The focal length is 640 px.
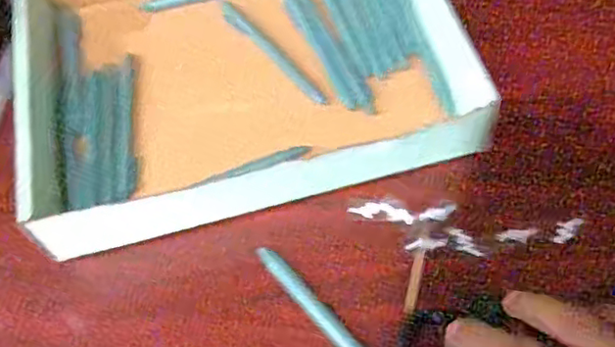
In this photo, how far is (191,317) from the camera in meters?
0.391

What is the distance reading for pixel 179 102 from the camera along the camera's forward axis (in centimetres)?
48.1

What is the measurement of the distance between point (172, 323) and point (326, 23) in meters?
0.262

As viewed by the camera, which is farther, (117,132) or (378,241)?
(117,132)

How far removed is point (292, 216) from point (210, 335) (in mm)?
97

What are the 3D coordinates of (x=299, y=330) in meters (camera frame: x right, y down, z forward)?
(-0.005, 0.095, 0.380)

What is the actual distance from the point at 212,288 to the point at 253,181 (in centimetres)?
7.4

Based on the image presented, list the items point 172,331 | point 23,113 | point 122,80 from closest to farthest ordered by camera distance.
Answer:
point 172,331, point 23,113, point 122,80

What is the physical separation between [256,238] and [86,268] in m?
0.114

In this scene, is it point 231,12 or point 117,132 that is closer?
point 117,132

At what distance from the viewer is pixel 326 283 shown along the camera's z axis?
400 mm

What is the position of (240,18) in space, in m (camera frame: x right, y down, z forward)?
(-0.055, -0.127, 0.528)

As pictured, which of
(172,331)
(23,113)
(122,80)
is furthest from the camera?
(122,80)

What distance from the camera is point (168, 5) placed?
525 mm

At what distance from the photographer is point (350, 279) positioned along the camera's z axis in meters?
0.400

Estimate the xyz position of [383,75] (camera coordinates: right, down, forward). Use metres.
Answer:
(0.056, -0.072, 0.472)

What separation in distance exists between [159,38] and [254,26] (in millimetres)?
77

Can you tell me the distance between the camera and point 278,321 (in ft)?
1.261

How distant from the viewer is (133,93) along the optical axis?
19.14 inches

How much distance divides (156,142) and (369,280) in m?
0.183

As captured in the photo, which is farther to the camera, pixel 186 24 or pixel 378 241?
pixel 186 24

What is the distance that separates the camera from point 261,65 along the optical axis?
0.498 metres

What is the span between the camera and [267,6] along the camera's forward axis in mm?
531
